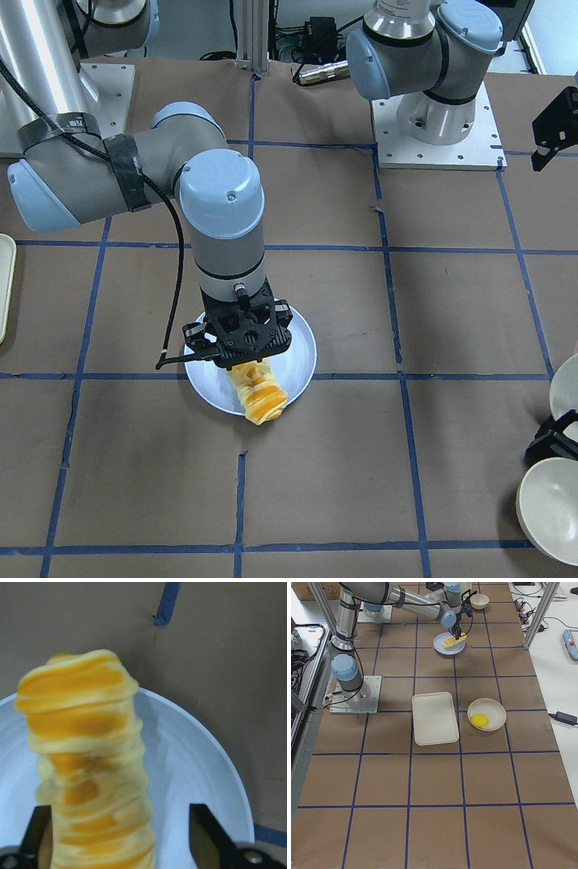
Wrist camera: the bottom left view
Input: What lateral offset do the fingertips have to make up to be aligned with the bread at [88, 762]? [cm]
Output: 1.4 centimeters left
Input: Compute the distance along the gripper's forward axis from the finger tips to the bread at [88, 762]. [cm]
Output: 1.7 centimeters
